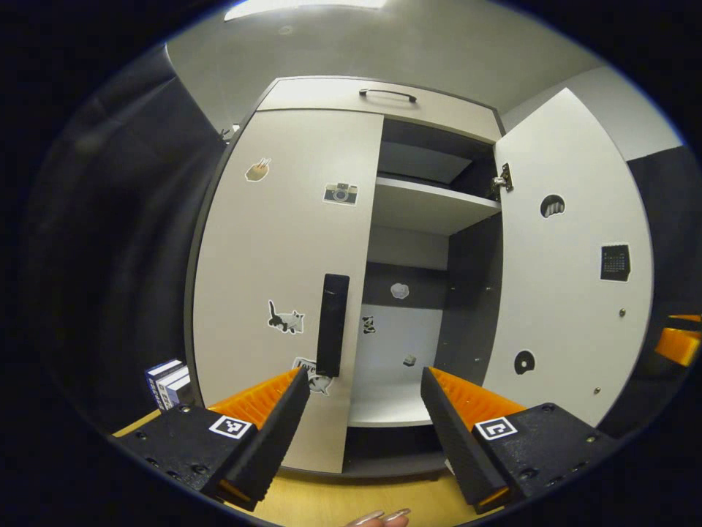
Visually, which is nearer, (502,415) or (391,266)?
(502,415)

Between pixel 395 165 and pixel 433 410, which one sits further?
pixel 395 165

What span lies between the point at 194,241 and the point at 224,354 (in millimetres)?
201

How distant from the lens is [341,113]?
0.34 m

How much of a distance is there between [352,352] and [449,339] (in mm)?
357

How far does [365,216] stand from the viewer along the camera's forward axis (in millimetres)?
318

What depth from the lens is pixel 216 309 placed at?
299 millimetres

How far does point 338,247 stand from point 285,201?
4.30 inches

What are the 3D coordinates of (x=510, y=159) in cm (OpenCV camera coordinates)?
(27.1, -20.7, 29.6)

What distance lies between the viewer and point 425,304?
2.044ft

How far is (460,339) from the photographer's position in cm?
47.8

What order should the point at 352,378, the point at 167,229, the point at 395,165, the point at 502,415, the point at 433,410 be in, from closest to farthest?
the point at 502,415
the point at 433,410
the point at 352,378
the point at 395,165
the point at 167,229

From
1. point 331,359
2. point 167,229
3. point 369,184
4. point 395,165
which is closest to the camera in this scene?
point 331,359

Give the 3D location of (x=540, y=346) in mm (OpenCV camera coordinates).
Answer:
(236, 119, 204)

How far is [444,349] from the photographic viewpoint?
55.7 centimetres

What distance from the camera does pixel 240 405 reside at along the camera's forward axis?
0.09m

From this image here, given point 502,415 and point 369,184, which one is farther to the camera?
point 369,184

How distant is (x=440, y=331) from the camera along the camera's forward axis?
0.60 metres

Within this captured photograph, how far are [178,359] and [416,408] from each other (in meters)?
0.92

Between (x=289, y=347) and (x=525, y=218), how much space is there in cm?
40.2

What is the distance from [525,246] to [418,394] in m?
0.42

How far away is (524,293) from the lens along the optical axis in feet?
0.86

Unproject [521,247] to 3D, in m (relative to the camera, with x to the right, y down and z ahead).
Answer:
(0.253, -0.028, 0.282)
